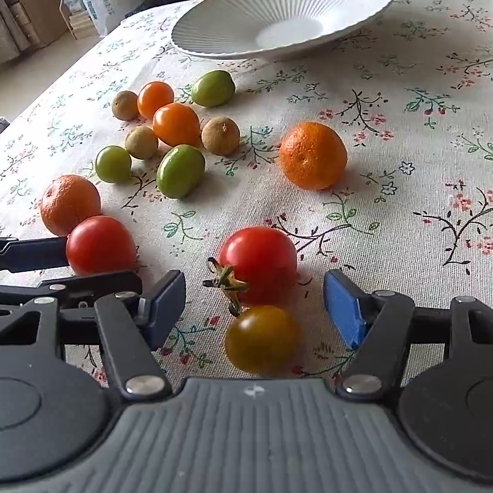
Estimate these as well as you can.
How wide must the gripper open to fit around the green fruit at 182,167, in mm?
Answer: 26 millimeters
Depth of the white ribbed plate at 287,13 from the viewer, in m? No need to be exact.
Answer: 0.35 meters
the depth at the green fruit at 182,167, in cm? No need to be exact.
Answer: 21 centimeters
